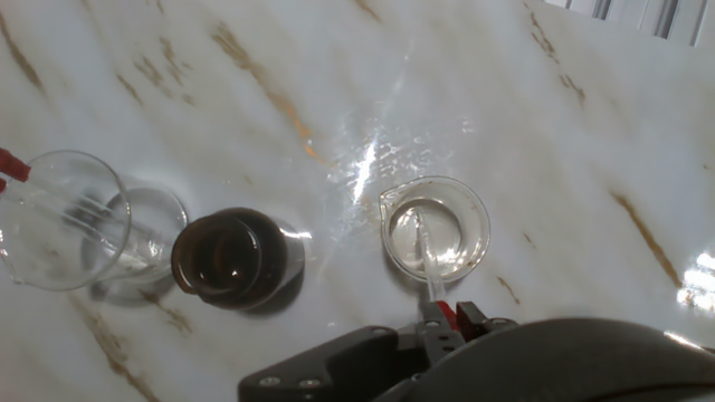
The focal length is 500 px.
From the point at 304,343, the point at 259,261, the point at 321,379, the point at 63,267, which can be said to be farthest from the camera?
the point at 304,343

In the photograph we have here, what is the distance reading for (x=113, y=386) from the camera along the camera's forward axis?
336 mm

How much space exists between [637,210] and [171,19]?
0.350 metres

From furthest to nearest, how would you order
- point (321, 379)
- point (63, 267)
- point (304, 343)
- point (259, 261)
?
point (304, 343) > point (63, 267) > point (259, 261) > point (321, 379)

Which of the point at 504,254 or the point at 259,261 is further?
the point at 504,254

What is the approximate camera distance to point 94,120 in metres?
0.354

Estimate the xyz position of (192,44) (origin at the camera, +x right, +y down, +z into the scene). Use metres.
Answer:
(-0.122, -0.113, 0.359)

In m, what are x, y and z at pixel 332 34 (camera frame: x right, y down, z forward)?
(-0.023, -0.120, 0.359)

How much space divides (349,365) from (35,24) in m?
0.371

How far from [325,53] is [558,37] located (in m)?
0.164

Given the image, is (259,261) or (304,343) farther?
(304,343)

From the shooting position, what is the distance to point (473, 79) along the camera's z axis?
1.163ft

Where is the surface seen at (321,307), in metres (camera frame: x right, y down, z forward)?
(-0.029, 0.071, 0.341)

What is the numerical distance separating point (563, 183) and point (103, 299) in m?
0.322

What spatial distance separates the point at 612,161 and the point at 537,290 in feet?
0.338

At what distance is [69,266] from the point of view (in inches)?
10.97

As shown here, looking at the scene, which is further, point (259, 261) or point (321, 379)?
point (259, 261)

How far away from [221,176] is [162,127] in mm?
54

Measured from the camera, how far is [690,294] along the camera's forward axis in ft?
1.112

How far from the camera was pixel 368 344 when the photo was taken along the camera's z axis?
13.0cm

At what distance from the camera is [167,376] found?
337 mm

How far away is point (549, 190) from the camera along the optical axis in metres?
0.346

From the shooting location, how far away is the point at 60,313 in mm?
341
